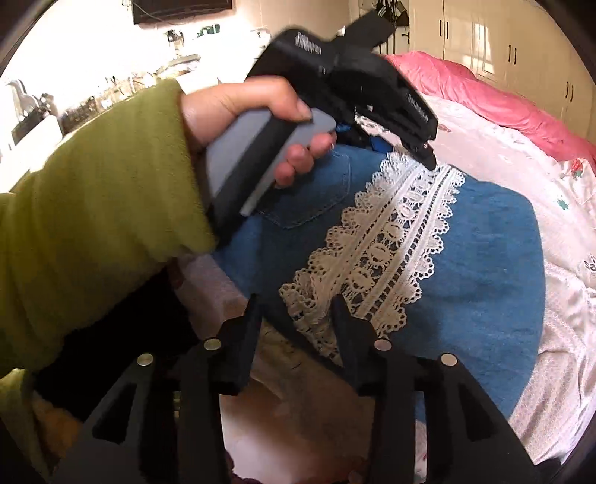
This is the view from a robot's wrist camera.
Prompt: Find the real distance, not the image one, between pixel (436, 277) and pixel (469, 306).
Response: 3.1 centimetres

Prompt: distance pixel (235, 196) and pixel (357, 360)
Response: 10.1 centimetres

Prompt: Next, the distance between pixel (388, 103) and pixel (246, 175).
Response: 9.8 centimetres

Prompt: Which would the camera see as farther away: pixel (469, 306) or pixel (369, 391)?
Response: pixel (469, 306)

Prompt: Looking at this photo, what's the depth of pixel (436, 277)?
Response: 12.5 centimetres

